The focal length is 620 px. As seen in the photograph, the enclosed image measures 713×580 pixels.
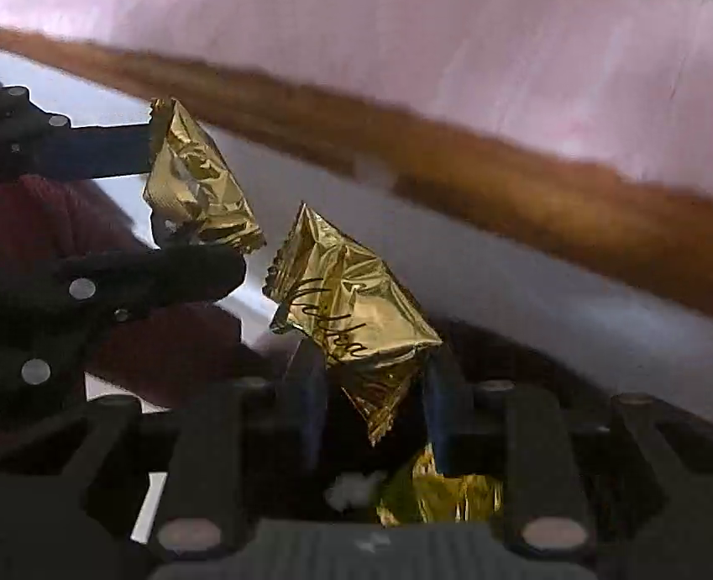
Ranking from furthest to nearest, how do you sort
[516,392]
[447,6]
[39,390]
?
1. [447,6]
2. [39,390]
3. [516,392]

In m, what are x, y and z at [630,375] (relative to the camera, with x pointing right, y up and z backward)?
(0.153, -0.051, -0.329)

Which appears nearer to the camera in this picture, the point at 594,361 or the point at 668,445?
the point at 668,445

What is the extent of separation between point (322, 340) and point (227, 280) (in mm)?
51

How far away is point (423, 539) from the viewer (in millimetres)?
60

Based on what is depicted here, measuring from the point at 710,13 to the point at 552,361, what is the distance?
0.852ft

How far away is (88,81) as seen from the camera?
0.289 metres

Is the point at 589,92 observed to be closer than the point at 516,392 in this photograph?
No

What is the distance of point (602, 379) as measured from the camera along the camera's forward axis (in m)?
0.359

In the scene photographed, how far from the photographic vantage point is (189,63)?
0.227 m

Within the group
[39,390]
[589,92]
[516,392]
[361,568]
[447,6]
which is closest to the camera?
[361,568]

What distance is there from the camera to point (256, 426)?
0.303 ft

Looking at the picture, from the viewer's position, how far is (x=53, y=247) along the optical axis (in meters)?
0.383

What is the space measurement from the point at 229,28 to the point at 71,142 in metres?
0.076

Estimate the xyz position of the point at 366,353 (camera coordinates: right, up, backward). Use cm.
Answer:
(0.2, -1.4, -13.6)

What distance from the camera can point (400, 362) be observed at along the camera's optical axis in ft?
0.437

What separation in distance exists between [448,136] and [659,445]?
120 mm

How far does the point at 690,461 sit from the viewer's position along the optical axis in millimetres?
74

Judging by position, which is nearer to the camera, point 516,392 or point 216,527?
point 216,527

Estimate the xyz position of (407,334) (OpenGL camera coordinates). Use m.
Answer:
(0.011, -0.010, -0.136)

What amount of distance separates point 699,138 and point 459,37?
81mm

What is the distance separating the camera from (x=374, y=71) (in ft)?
0.613

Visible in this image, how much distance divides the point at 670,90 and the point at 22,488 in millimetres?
168
